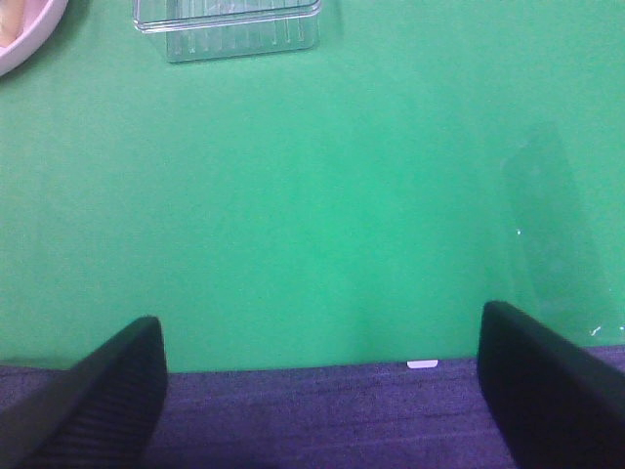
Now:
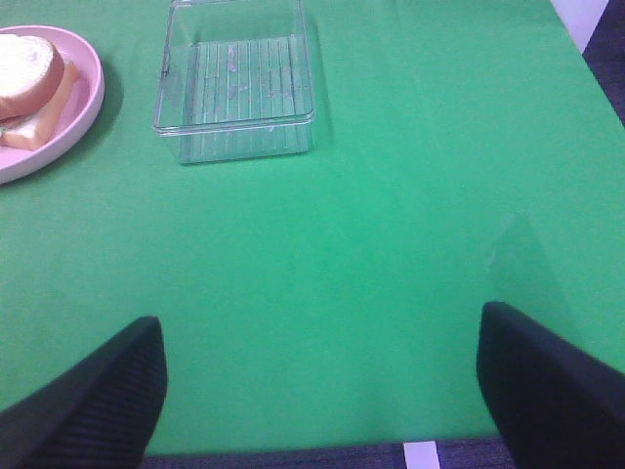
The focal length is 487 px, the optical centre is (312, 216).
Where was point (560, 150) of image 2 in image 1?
[602, 44]
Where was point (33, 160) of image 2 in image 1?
[3, 61]
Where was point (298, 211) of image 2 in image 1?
[302, 120]
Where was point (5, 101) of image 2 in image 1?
out of view
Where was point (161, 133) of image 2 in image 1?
[144, 29]
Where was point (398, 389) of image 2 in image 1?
[406, 312]
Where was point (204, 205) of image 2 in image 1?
[198, 113]
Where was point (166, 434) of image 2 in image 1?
[174, 354]
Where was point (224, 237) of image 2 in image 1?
[221, 150]
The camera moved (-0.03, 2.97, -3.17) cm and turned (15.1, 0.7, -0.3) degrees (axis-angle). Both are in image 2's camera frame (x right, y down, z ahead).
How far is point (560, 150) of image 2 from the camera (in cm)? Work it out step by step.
Match in image 1: (602, 44)
Lens distortion: small
With the camera's turn undone = (602, 44) rotated by (-15.1, -0.7, 0.3) degrees = (579, 181)
Shift in y = 181 − 150 = 31 px
Pixels from centre = 181 − 216 = -35 px
Depth = (focal length × move down − pixels from centre × move ahead) ÷ shift = (487 × 2.97 − (-35) × (-3.17)) ÷ 31 = (1446.39 − 110.95) ÷ 31 = 1335.44 ÷ 31 = 43.1 cm
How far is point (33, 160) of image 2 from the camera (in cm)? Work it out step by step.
Match in image 1: (3, 61)
Lens distortion: small
With the camera's turn undone = (3, 61) rotated by (-15.1, -0.7, 0.3) degrees = (10, 192)
Shift in y = 192 − 160 = 32 px
Pixels from centre = 192 − 216 = -24 px
Depth = (focal length × move down − pixels from centre × move ahead) ÷ shift = (487 × 2.97 − (-24) × (-3.17)) ÷ 32 = (1446.39 − 76.08) ÷ 32 = 1370.31 ÷ 32 = 42.8 cm
